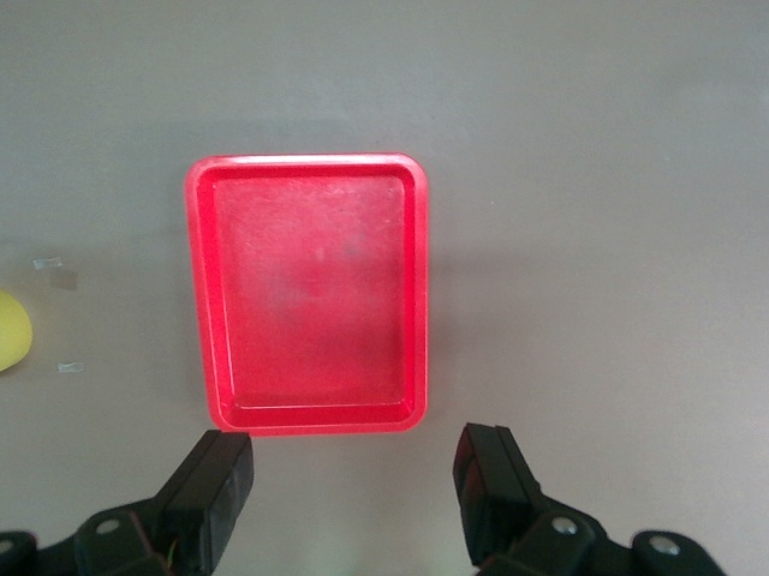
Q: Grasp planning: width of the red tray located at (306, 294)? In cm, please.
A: Just about 26.3 cm.
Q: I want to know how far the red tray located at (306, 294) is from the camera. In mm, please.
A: 559 mm, roughly.
